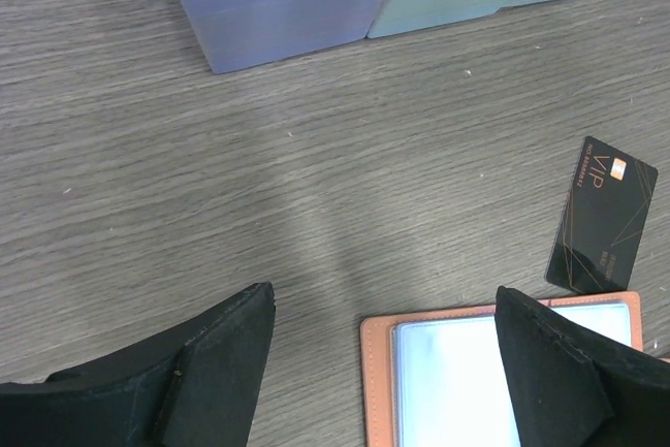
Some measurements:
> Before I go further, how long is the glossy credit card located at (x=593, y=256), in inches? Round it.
3 inches
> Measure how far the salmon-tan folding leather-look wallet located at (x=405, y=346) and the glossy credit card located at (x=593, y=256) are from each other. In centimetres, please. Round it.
12 centimetres
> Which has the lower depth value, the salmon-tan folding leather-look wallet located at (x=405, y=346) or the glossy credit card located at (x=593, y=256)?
the salmon-tan folding leather-look wallet
